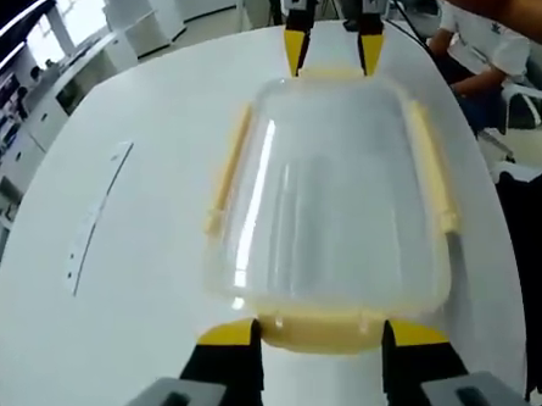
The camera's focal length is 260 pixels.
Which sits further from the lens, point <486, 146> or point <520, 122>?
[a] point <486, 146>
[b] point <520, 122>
a
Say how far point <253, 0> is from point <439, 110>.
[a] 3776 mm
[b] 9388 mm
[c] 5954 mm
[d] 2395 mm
d
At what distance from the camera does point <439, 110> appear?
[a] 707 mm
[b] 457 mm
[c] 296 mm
c
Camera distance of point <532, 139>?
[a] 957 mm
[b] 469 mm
a
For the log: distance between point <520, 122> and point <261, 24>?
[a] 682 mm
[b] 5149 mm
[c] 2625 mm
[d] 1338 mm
c
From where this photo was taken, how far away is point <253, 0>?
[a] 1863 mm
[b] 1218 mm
a
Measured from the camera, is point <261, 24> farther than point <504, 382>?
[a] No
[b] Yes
b
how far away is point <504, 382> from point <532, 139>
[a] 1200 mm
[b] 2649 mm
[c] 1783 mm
c
